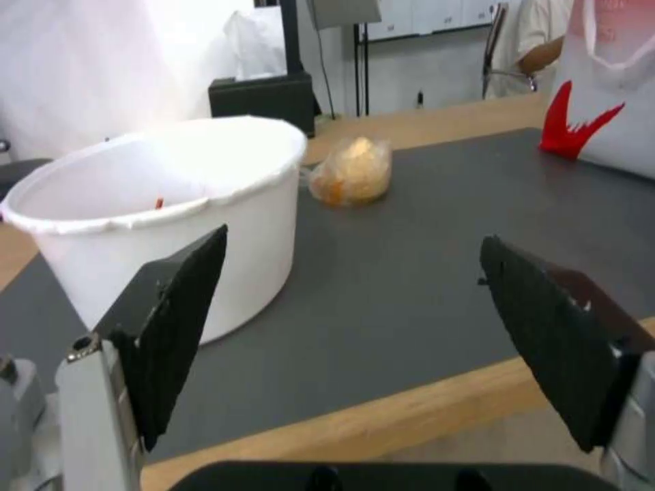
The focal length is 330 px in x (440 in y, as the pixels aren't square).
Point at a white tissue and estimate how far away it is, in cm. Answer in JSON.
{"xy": [253, 31], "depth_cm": 64.3}
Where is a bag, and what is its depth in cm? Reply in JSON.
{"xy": [599, 121], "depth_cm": 42.1}
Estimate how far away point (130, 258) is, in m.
0.200
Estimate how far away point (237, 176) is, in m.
0.377
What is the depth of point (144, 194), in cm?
36.0
